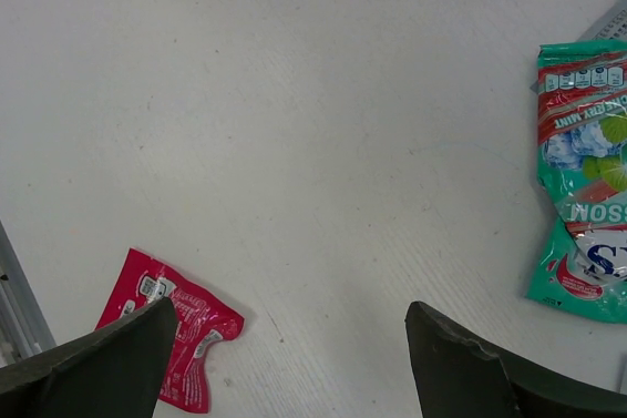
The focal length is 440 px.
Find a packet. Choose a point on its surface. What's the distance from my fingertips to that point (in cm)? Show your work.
Where the fingertips would meet: at (289, 312), depth ≈ 14.9 cm
Packet: at (599, 167), depth ≈ 24.9 cm
Forward = object depth − fingertip depth = 24.9 − 14.9 = 10.0 cm
Right of the fingertips ≈ 17.6 cm
Down from the fingertips ≈ -7.2 cm
Total distance = √(forward² + right² + down²) = √(10.0² + 17.6² + (-7.2)²) = 21.5 cm
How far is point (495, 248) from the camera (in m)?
0.278
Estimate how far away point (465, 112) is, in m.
0.291
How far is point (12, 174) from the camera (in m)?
0.354
